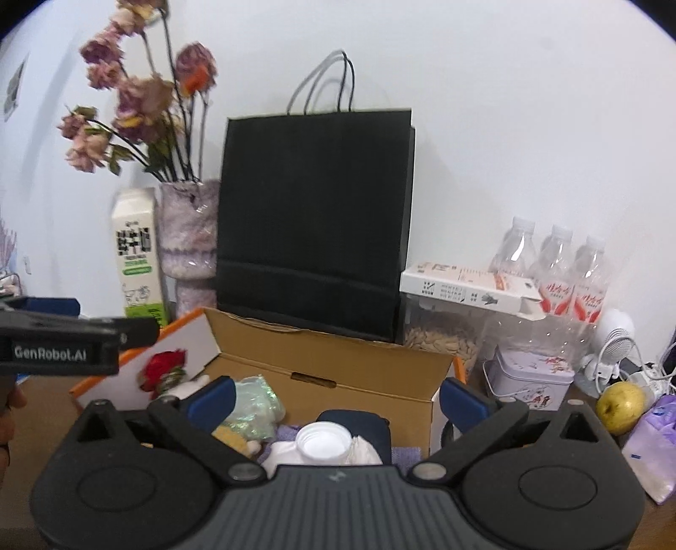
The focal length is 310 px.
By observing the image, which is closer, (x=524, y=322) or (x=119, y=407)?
(x=119, y=407)

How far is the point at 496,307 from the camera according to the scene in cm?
29.5

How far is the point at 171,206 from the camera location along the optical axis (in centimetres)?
39.5

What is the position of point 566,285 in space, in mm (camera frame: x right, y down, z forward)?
(310, -27, 347)

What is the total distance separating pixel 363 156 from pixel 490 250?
233 millimetres

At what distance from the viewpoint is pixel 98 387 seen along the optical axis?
0.227 m

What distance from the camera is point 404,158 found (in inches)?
11.65

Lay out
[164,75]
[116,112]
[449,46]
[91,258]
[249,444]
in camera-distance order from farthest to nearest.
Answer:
[91,258], [164,75], [449,46], [116,112], [249,444]

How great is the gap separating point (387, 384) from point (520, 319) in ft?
0.684

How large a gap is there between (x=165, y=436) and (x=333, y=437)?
17.1 centimetres

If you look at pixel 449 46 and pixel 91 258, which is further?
pixel 91 258

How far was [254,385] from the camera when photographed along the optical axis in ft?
0.901

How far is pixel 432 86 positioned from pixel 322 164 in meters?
0.216

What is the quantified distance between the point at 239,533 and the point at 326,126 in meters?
0.374

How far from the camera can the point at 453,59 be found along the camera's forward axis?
33.1 centimetres

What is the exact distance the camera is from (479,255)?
1.392 feet

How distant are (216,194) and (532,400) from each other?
1.648 ft

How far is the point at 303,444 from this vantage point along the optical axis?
0.710 feet

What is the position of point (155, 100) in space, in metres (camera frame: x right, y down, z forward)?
(-0.229, -0.256, 0.281)

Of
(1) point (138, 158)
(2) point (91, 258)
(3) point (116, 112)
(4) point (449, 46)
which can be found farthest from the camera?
(2) point (91, 258)

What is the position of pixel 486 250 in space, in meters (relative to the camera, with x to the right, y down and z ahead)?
(0.214, -0.080, 0.418)

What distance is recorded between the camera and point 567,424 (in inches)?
2.61

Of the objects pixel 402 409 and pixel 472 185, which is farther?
pixel 472 185
